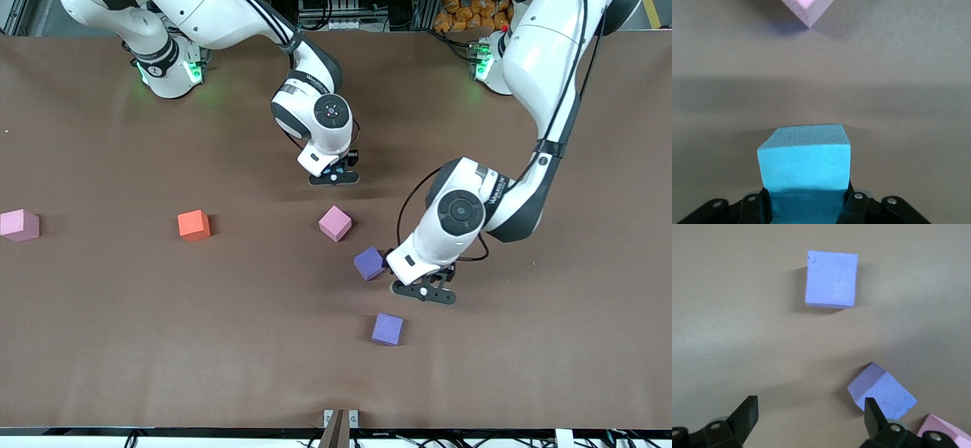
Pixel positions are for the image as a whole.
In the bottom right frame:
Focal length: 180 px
the tilted purple block at (882, 390) z-depth: 22.9 cm
the tilted purple block at (882, 390) left or right of hand: right
